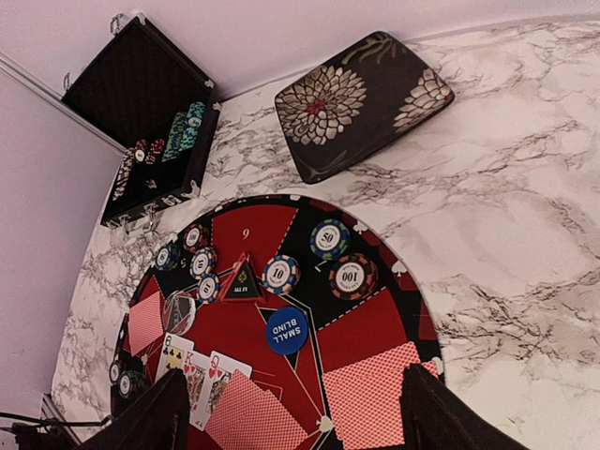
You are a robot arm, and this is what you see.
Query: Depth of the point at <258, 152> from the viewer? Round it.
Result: 0.46 metres
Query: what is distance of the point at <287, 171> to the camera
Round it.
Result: 0.41 metres
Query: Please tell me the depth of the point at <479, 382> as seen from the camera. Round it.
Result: 0.20 metres
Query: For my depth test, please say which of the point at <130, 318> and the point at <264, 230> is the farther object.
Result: The point at <130, 318>
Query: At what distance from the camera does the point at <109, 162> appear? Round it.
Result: 0.83 metres
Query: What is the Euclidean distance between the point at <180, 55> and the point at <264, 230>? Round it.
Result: 0.36 metres
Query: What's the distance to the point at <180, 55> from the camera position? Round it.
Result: 0.50 metres
